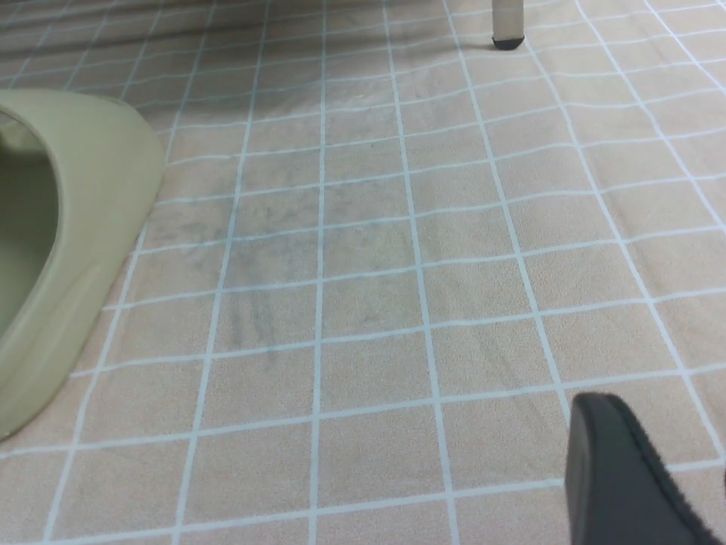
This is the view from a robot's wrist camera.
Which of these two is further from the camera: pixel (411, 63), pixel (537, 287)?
pixel (411, 63)
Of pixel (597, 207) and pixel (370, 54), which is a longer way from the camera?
pixel (370, 54)
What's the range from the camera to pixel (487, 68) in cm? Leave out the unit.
49.9
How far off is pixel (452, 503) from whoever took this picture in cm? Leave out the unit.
25.0
